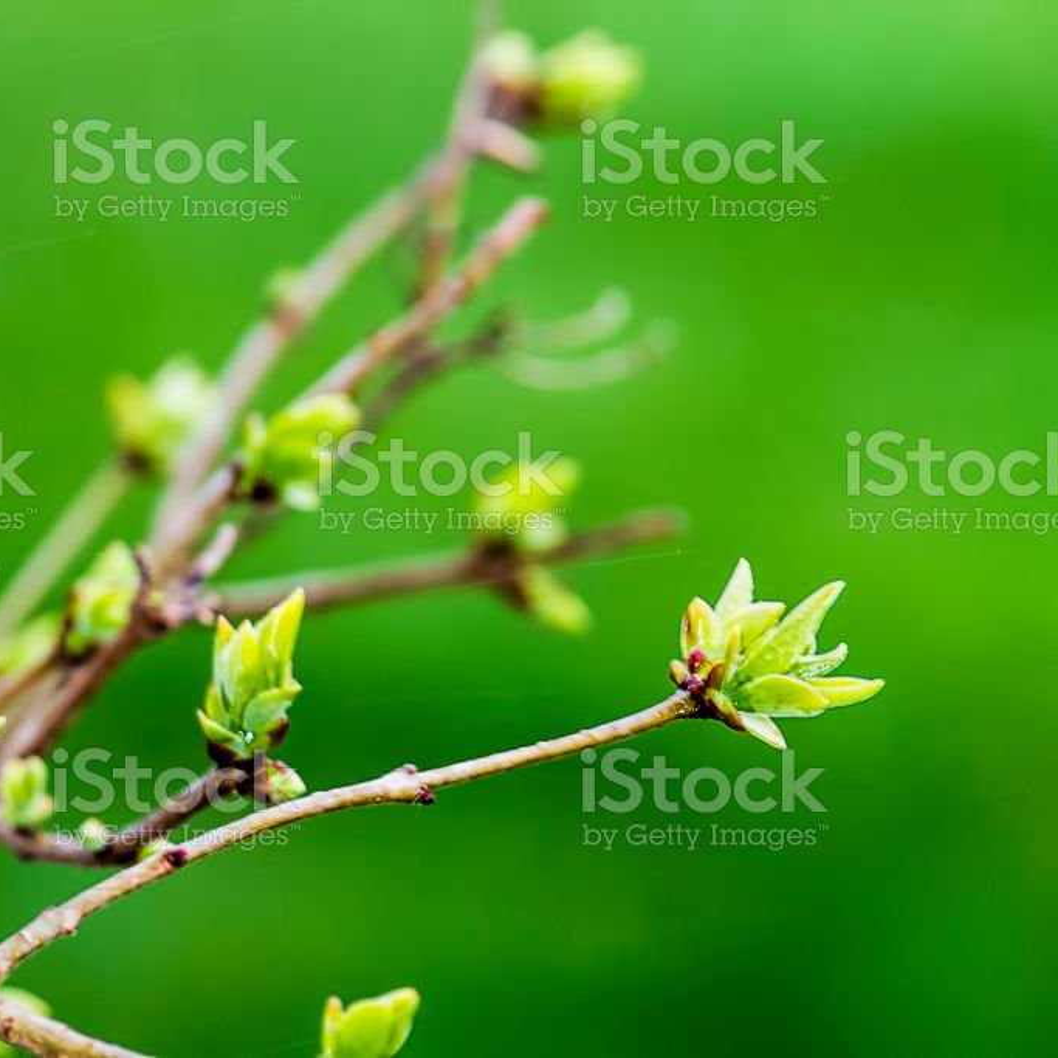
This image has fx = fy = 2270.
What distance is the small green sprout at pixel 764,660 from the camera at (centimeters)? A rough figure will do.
22 centimeters or so.

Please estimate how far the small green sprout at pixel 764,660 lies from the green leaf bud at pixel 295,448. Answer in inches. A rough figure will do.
Estimated: 3 inches.

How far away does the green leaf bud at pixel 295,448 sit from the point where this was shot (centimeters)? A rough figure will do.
27 centimeters or so.

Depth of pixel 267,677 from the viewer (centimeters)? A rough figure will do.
It's 22 centimeters away.

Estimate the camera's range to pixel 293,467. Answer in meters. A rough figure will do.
Somewhere near 0.27 meters.

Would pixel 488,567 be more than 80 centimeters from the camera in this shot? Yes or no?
No

